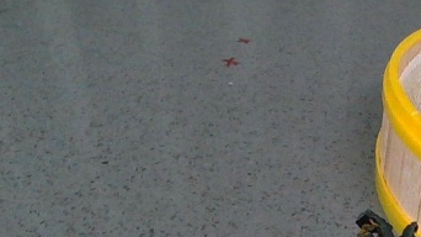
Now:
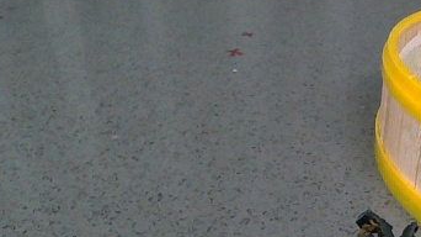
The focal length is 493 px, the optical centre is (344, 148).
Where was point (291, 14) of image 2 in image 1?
[289, 16]
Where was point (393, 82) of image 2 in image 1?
[394, 115]
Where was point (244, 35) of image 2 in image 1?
[240, 41]
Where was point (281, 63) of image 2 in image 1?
[278, 74]
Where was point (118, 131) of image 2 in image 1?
[109, 155]
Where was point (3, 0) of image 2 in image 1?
out of view
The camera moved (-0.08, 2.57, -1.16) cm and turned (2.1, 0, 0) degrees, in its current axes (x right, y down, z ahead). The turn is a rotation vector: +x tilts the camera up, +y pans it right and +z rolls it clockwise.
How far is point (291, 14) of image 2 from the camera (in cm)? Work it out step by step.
Same point in image 1: (289, 16)
Lens distortion: small
Without the rotation = (289, 16) rotated by (-2.1, 0, 0) degrees = (289, 35)
Parallax in y = 35 - 14 = 21 px
Pixels from centre = 35 - 148 = -113 px
Depth = (focal length * move down - pixels from centre * move ahead) / parallax = (493 * 2.57 - (-113) * (-1.16)) / 21 = (1267.01 - 131.08) / 21 = 1135.93 / 21 = 54.1 cm
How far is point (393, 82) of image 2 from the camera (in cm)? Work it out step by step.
Same point in image 1: (394, 115)
Lens distortion: small
Without the rotation = (394, 115) rotated by (-2.1, 0, 0) degrees = (394, 133)
Parallax in y = 133 - 82 = 51 px
Pixels from centre = 133 - 148 = -15 px
Depth = (focal length * move down - pixels from centre * move ahead) / parallax = (493 * 2.57 - (-15) * (-1.16)) / 51 = (1267.01 - 17.4) / 51 = 1249.61 / 51 = 24.5 cm
